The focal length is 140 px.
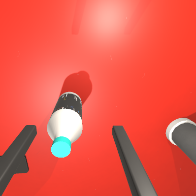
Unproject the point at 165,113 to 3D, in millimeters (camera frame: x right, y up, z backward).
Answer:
(203, -49, -445)

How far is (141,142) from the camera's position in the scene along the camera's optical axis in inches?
18.53

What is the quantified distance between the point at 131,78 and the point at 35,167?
1.377 feet

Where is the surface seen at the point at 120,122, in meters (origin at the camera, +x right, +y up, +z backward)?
(0.067, -0.076, -0.437)

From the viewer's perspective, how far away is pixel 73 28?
1.100 feet

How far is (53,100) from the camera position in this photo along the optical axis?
38.7 cm

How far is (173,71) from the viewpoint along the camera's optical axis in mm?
403

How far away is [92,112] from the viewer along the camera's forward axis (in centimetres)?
41.4

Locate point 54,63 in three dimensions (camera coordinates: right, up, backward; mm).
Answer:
(-112, 88, -356)

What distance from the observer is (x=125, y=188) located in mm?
530

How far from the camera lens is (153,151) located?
48.8cm

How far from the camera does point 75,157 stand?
459 mm

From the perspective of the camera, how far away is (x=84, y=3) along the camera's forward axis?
322 mm
